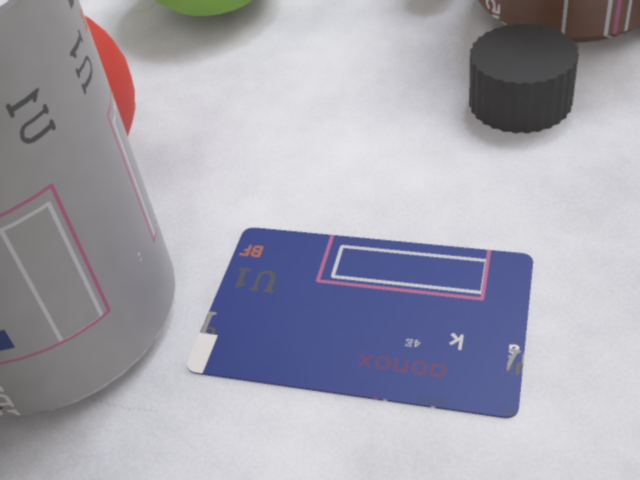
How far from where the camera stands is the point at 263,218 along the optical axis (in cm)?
25.9

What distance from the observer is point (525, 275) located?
0.754 ft

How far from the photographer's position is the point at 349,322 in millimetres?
225

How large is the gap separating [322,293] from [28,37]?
108 mm

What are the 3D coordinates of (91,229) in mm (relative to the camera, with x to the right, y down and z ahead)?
(-52, -2, 189)

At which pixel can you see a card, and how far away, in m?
[371, 320], 0.225 m

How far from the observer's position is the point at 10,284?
181 mm

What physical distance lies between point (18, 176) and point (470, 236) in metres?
0.13

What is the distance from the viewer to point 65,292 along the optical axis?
0.19 metres

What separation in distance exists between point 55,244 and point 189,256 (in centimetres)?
7.1

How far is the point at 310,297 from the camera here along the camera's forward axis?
0.23m

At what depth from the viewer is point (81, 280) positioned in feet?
0.63

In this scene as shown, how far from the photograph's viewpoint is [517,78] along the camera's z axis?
261 mm

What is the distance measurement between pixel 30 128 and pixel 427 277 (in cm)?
11.5

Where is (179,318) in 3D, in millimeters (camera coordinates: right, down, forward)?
(-39, 22, 234)

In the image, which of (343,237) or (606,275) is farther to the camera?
(343,237)

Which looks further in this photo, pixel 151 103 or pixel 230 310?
pixel 151 103

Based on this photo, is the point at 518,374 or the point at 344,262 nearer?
the point at 518,374
